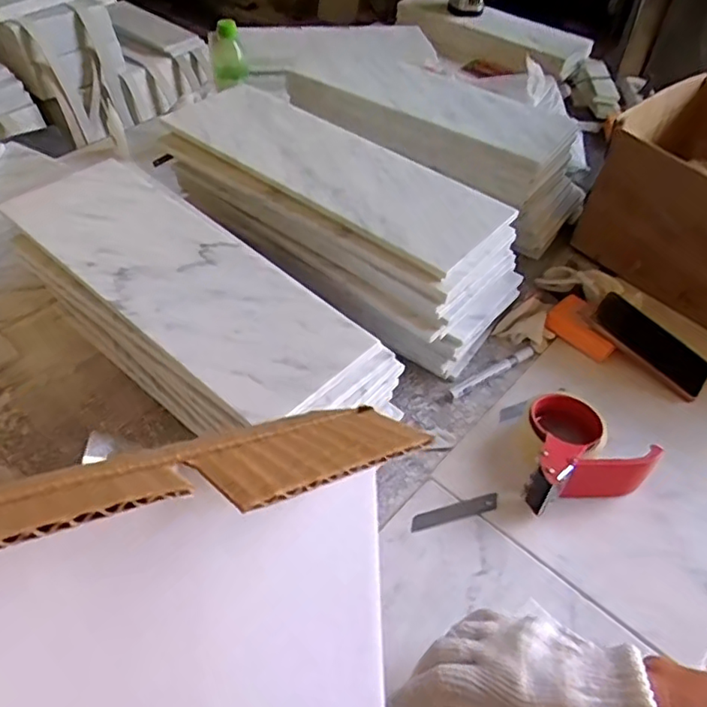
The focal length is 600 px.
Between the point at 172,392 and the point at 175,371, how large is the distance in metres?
0.05

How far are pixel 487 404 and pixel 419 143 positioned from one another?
1.459 ft

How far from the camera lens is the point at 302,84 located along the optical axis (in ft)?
3.29

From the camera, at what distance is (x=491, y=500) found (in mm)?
645

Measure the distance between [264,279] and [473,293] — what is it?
0.24 meters

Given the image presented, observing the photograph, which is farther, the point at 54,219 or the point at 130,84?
the point at 130,84

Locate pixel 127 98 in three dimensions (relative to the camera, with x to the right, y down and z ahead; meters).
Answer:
(-0.801, -0.902, 2.108)

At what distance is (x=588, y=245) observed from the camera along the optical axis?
910 mm

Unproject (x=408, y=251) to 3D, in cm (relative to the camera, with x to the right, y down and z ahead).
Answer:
(6.0, -11.0, 64.2)

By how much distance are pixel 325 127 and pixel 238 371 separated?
16.26 inches

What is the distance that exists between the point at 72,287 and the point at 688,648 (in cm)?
72.5

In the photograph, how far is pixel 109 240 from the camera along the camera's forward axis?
66.6cm

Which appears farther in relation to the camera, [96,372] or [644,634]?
[96,372]

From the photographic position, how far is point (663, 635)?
0.57 m

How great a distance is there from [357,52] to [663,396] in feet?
2.64

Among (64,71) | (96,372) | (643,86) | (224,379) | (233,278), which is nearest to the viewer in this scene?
(224,379)

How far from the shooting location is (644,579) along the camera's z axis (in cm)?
59.8

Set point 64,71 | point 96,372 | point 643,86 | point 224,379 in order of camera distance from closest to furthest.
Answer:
1. point 224,379
2. point 96,372
3. point 643,86
4. point 64,71

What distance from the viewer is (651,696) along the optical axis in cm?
33.5

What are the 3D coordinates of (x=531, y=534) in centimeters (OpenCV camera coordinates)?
(18.6, 18.9, 62.2)

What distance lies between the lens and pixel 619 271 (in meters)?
0.90

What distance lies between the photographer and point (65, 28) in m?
1.90

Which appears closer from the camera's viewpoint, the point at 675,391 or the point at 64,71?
the point at 675,391
